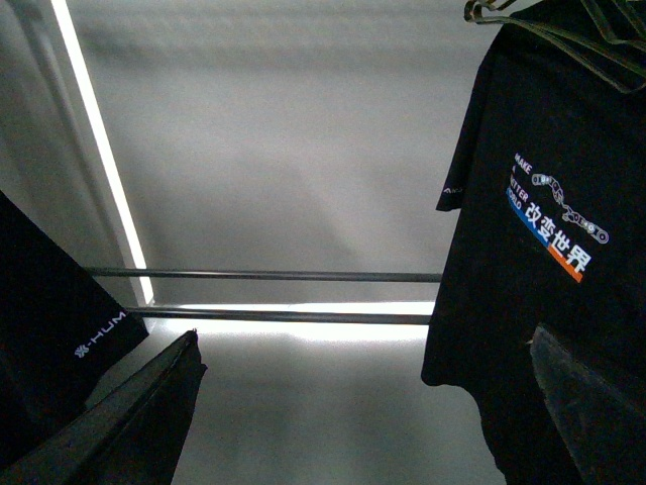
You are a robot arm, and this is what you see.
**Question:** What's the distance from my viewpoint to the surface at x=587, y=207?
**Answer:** 486 millimetres

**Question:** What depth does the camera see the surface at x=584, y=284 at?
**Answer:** 502 millimetres

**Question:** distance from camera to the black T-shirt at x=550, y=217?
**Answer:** 548 millimetres

